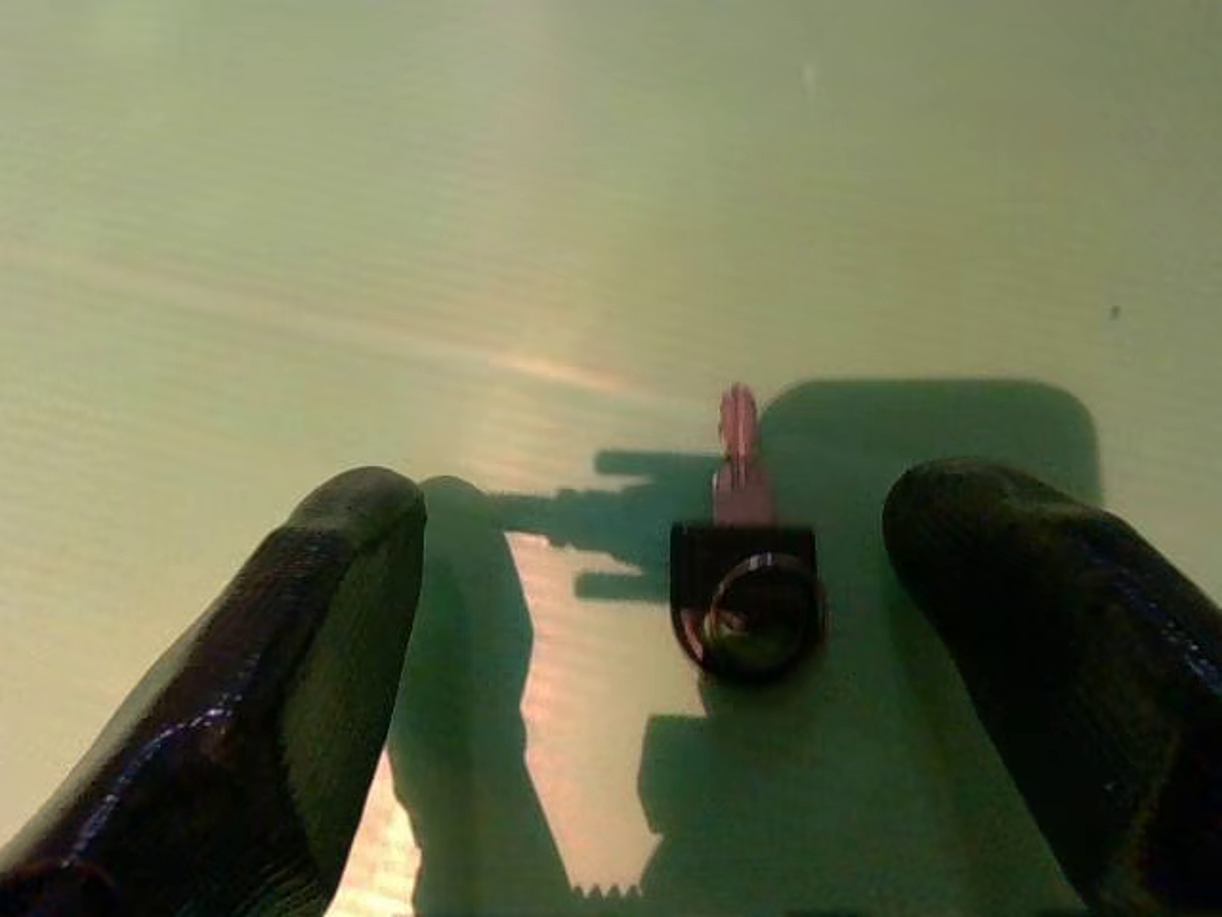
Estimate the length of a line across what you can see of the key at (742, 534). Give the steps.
Real size ≈ 1.7 cm
Opposite edges: (670, 546), (800, 525)
Size in the image = √((800 − 670)² + (546 − 525)²) = 132 px
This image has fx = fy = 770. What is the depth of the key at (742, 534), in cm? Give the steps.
Depth = focal length × real size ÷ size in the image = 770 × 1.7 ÷ 132 = 9.9 cm
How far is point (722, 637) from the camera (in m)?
0.094
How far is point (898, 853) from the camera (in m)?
0.092
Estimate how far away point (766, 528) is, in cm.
9.8
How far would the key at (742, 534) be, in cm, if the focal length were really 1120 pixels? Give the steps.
Depth = focal length × real size ÷ size in the image = 1120 × 1.7 ÷ 132 = 14.4 cm
